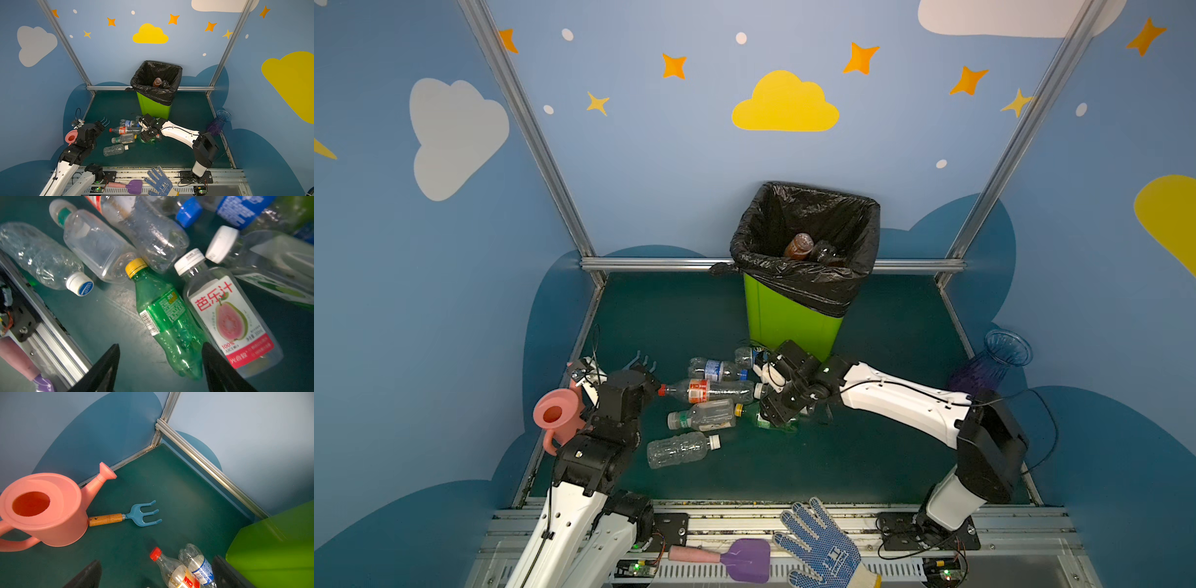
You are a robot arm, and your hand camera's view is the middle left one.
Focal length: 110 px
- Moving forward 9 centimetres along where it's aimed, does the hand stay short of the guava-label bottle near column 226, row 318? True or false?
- false
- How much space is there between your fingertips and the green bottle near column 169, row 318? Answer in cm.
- about 4.2 centimetres
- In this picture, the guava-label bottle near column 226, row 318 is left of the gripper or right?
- right
